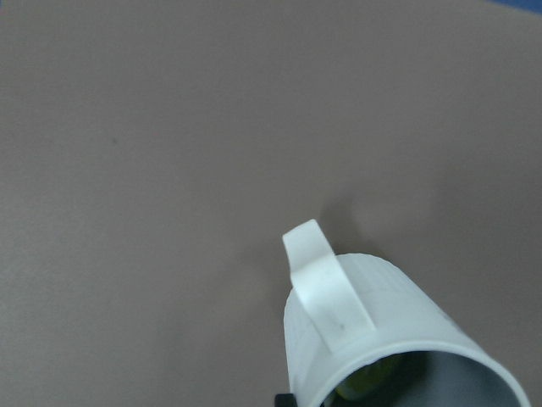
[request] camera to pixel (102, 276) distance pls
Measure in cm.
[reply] Approximately 22.5 centimeters.
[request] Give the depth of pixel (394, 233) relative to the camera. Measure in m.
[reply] Approximately 0.221 meters.
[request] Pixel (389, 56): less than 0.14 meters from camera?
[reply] No.
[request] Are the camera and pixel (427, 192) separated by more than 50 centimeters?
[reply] No.
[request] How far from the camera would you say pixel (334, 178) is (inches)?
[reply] Approximately 8.5 inches.
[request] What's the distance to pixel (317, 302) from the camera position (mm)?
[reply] Approximately 151 millimeters.
